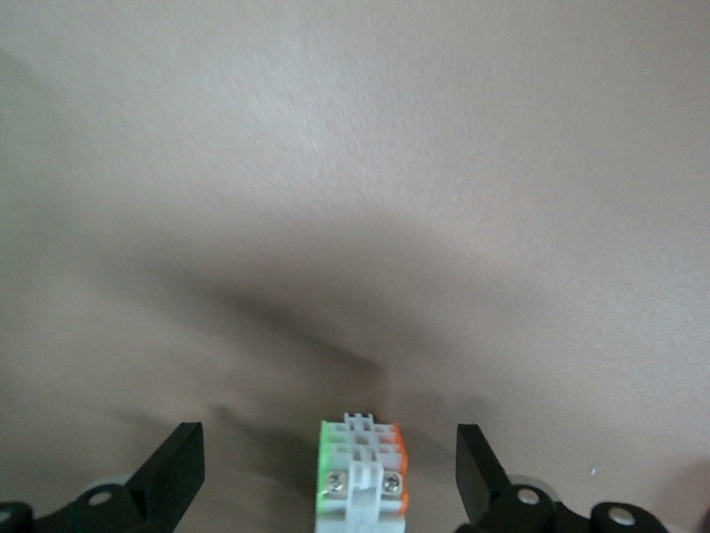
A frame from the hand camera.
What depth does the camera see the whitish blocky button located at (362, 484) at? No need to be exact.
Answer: 15 cm.
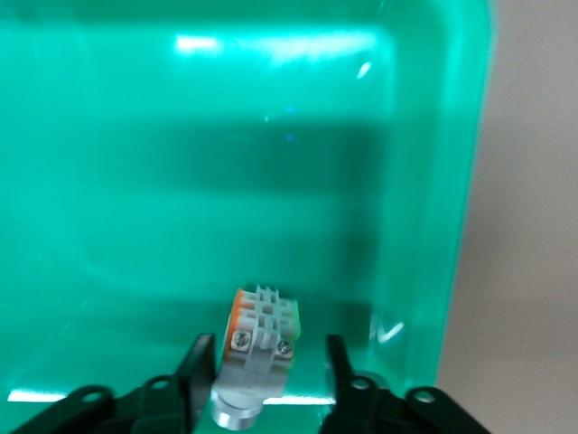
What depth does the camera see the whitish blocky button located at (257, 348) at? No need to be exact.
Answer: 14 cm.
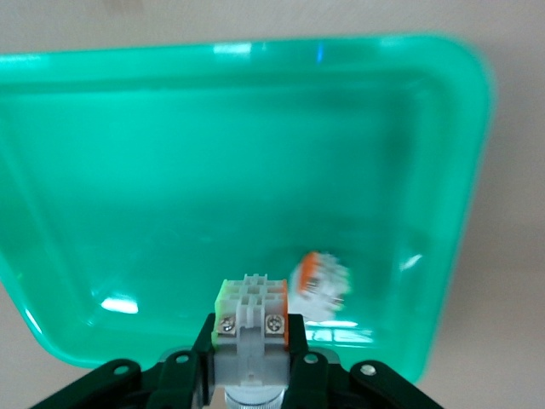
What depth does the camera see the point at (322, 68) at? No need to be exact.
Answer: 17 cm.
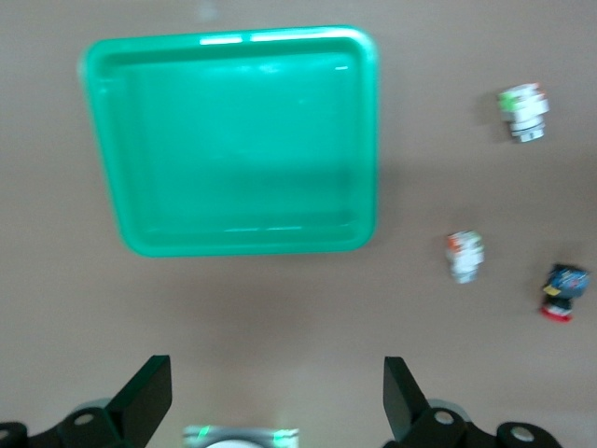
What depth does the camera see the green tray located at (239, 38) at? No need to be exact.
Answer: 40 cm.
